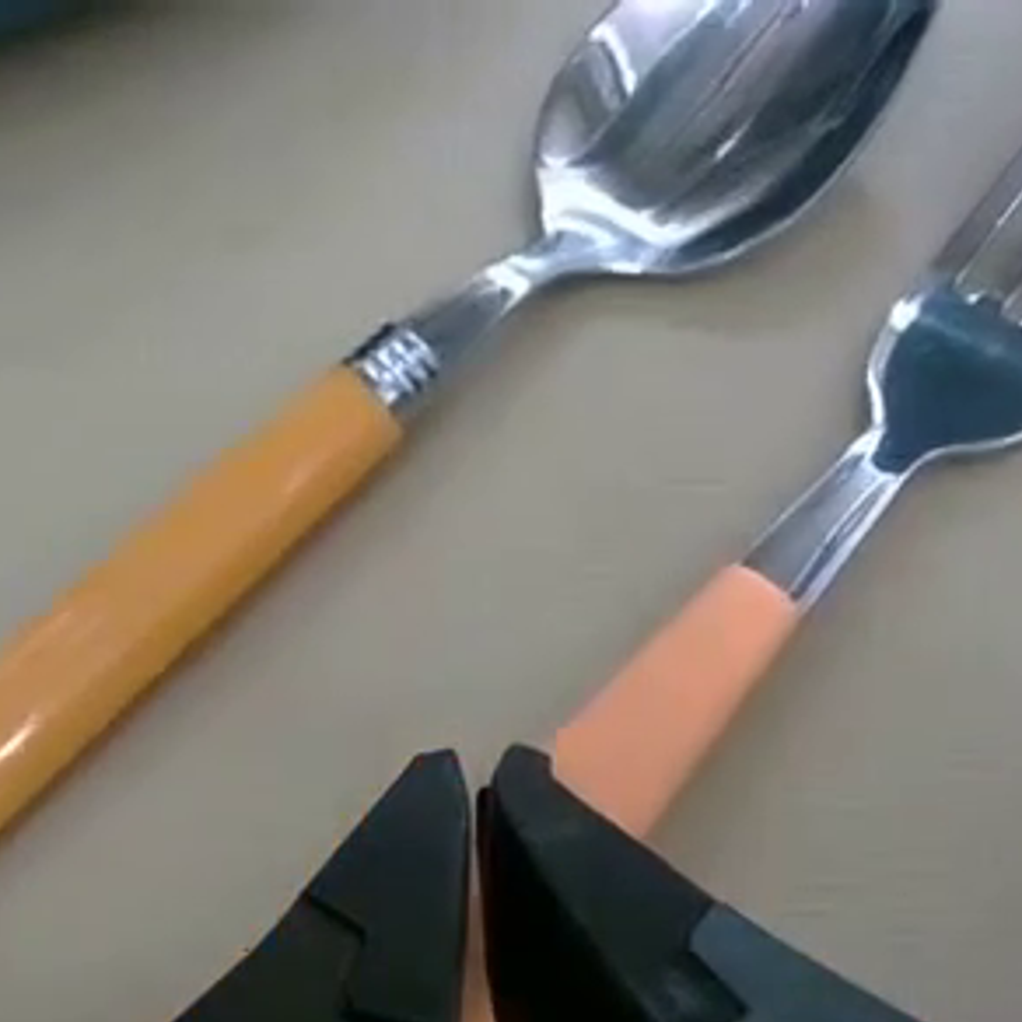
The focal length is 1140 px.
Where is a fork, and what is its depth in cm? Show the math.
Position in the image: (992, 362)
Edges: (875, 346), (1007, 450)
Size in pixels = √((1007 - 875)² + (450 - 346)²) = 168 px
True size ≈ 2.1 cm
Distance from the camera = focal length × true size / size in pixels = 1140 × 2.1 / 168 = 14.2 cm
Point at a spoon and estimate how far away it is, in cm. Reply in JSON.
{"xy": [719, 92], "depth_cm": 16.4}
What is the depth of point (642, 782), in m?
0.128
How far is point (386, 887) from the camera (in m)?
0.076
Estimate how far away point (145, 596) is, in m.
0.144
